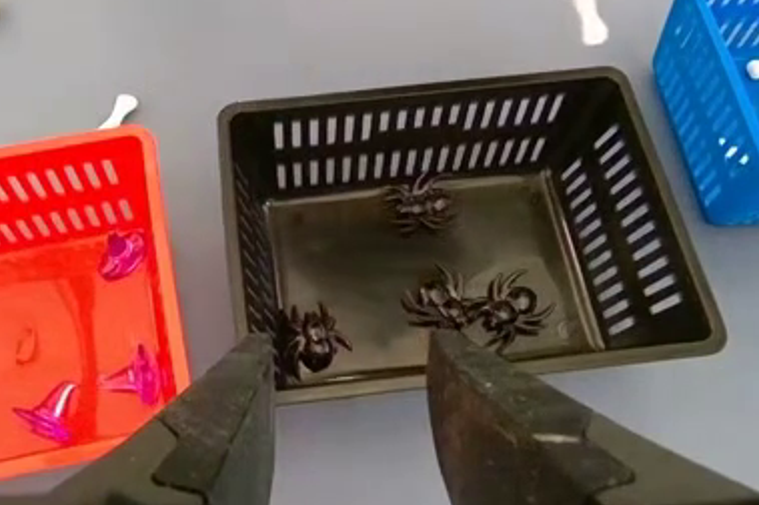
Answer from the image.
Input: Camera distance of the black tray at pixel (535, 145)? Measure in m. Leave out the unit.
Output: 0.271
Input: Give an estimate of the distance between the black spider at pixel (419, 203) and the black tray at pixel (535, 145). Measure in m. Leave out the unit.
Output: 0.053
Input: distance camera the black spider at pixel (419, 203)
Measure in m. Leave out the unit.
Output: 0.281
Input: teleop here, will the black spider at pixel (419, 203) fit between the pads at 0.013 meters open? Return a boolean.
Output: false
